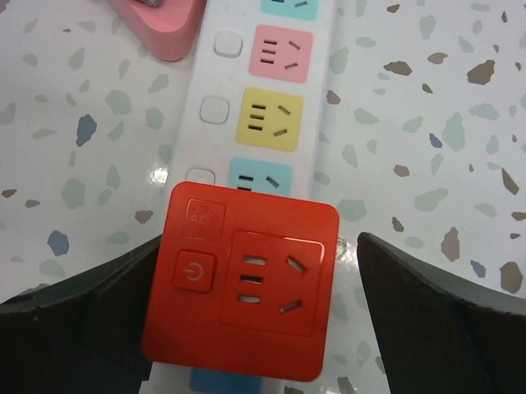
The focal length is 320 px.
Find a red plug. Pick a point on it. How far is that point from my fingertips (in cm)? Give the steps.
Where the fingertips would meet: pixel (266, 240), depth ≈ 14.9 cm
Red plug: pixel (240, 299), depth ≈ 10.7 cm
Ahead = object depth - fingertip depth = 10.7 - 14.9 = -4.2 cm
Right of the fingertips ≈ -0.8 cm
Down from the fingertips ≈ 1.4 cm
Total distance = sqrt(ahead^2 + right^2 + down^2) = sqrt((-4.2)^2 + (-0.8)^2 + 1.4^2) = 4.5 cm
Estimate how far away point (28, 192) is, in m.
0.20
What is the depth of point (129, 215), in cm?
19.8
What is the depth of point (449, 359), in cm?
7.2
